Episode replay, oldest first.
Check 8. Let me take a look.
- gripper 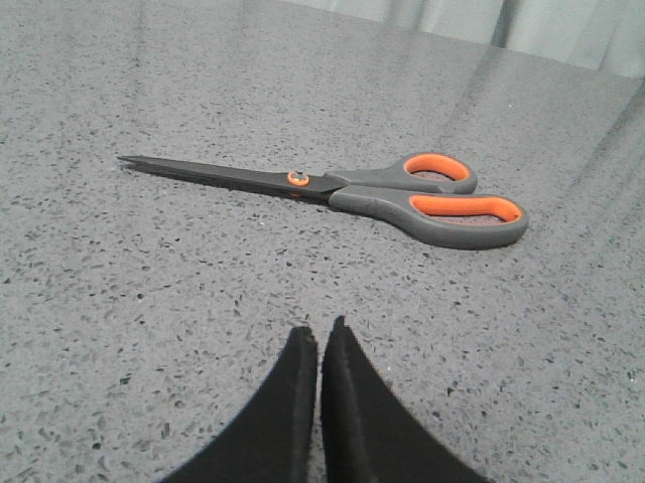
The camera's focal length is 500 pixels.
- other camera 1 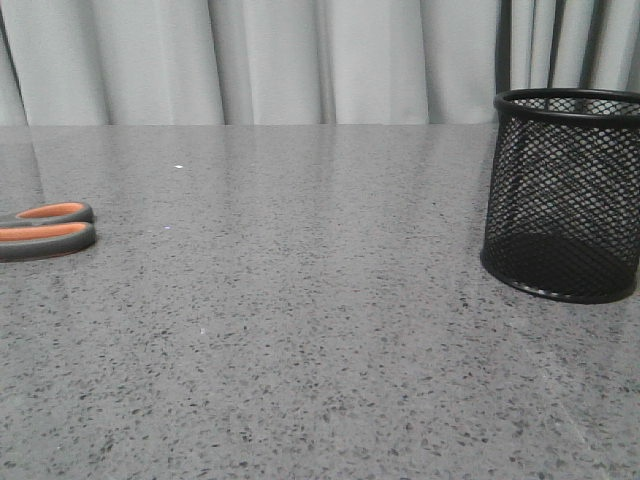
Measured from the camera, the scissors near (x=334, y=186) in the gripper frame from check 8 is 24.8 cm away.
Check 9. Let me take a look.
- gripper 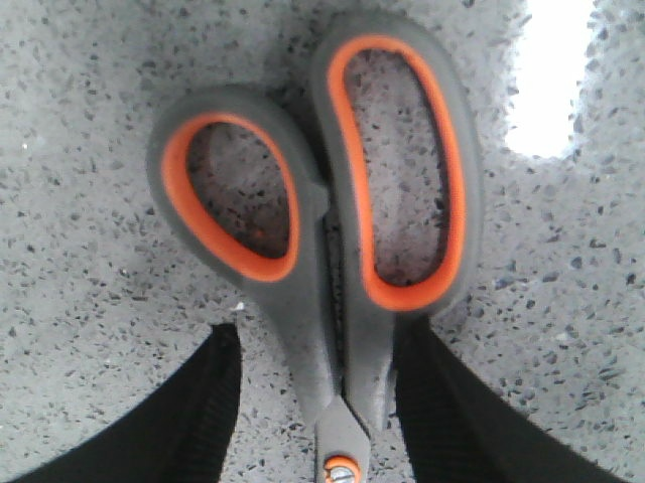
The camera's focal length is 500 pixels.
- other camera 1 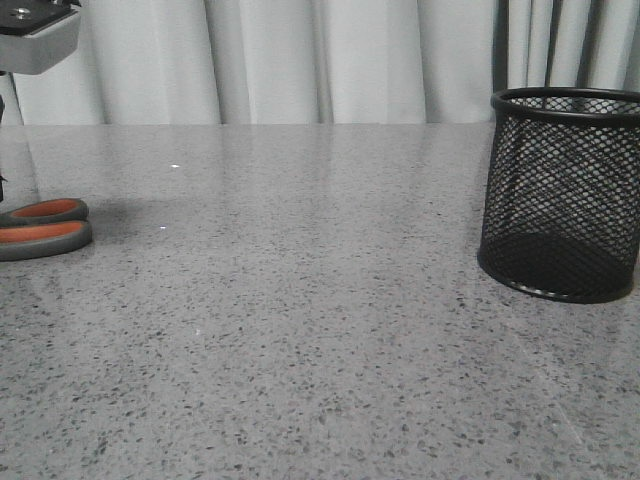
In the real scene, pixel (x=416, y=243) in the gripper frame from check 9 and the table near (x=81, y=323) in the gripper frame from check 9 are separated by 10.9 cm, point to point.
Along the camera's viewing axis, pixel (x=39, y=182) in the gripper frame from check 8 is 21.3 cm out.
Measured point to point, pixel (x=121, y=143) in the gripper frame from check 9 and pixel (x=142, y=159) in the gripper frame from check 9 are 0.7 cm apart.
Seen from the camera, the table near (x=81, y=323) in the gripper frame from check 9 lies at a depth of 16.0 cm.
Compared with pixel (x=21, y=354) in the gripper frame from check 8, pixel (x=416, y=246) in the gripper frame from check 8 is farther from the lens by 8.9 cm.
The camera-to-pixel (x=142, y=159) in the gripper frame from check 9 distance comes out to 13.6 cm.
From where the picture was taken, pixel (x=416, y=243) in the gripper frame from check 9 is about 13.0 cm away.
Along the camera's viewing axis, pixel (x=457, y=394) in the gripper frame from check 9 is 8.4 cm out.
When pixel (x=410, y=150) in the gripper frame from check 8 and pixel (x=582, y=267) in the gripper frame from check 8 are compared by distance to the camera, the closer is pixel (x=582, y=267) in the gripper frame from check 8.
